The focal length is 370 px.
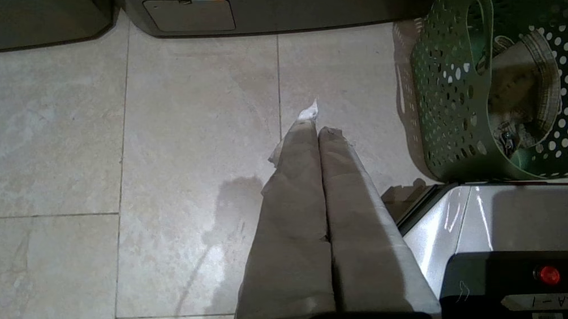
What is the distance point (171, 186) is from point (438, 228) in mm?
505

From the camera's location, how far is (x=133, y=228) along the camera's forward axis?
0.729 m

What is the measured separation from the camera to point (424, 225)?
49.8 cm

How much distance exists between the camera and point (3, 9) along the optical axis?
65.4cm

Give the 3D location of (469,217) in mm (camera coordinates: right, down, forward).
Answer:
(251, 79, 495)

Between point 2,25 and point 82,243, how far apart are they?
0.450 metres

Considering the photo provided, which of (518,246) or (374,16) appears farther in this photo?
(374,16)

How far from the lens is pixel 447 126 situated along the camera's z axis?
1.921ft

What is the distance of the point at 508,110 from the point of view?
64.7 cm

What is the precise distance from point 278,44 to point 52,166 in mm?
539

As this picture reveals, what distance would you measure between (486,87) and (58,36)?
31.64 inches

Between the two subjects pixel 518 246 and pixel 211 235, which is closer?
pixel 518 246

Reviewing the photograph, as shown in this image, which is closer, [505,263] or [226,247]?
[505,263]

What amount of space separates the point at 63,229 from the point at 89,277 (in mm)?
110

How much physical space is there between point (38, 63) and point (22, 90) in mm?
66

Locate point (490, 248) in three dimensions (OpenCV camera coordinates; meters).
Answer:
(0.275, 0.118, 0.488)

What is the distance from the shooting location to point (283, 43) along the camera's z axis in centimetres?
80.1

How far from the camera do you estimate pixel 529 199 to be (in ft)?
1.613

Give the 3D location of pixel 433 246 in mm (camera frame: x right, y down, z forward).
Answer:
(201, 117, 496)

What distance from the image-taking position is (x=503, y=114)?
0.651 meters

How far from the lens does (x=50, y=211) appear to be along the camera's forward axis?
73.4cm
